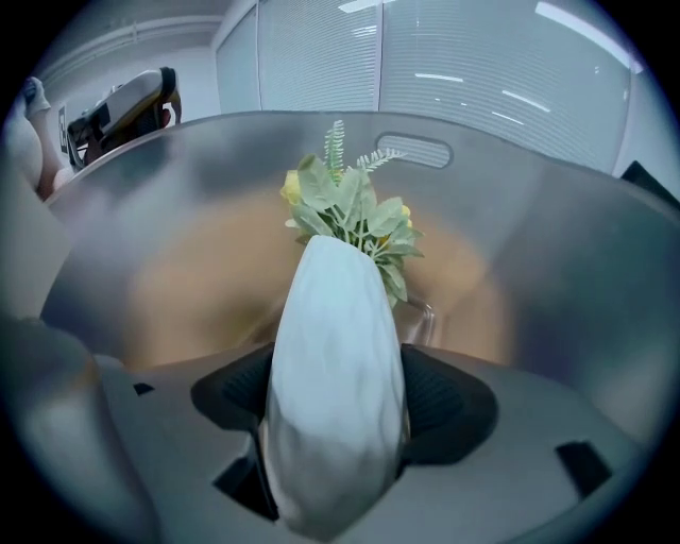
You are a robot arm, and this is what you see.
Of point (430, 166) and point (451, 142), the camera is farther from point (430, 166).
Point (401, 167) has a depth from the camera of sixty-eight centimetres.
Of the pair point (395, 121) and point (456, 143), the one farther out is point (395, 121).
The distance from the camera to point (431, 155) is fifty-seven centimetres.
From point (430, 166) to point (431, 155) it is five centimetres.
